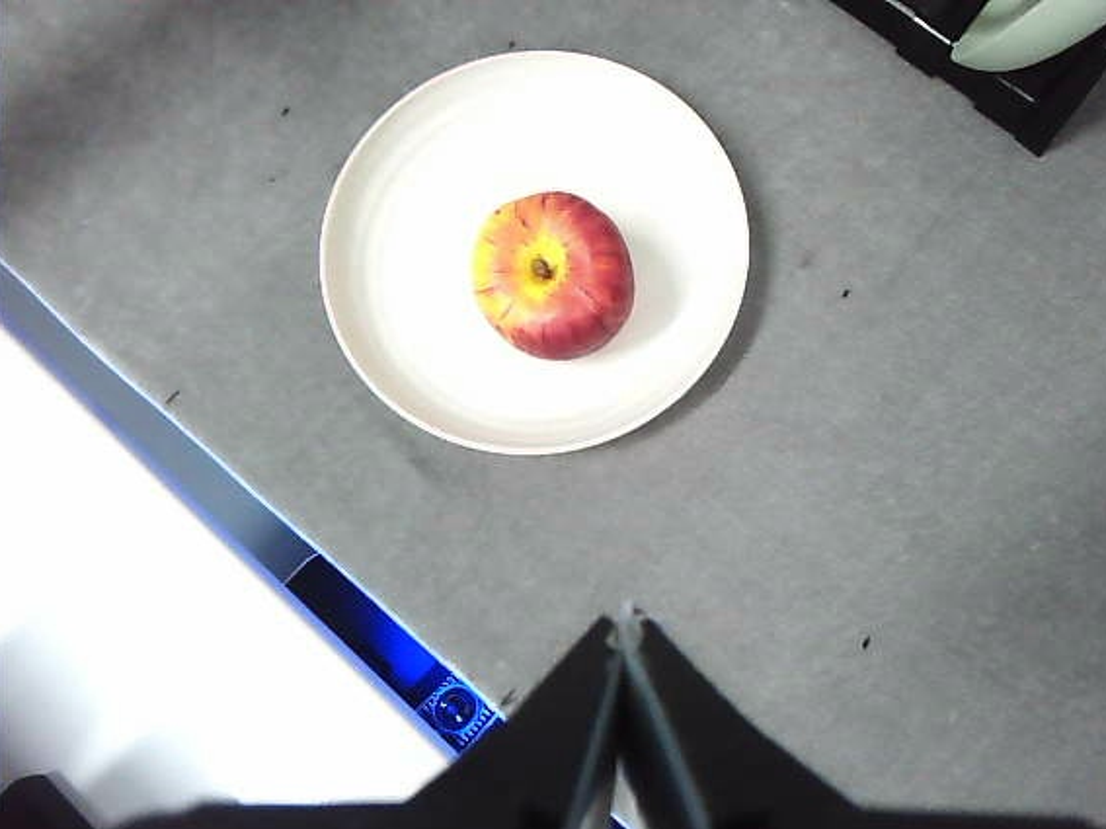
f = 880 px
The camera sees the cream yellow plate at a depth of four hundred twenty-three millimetres.
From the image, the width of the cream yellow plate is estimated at two hundred one millimetres.
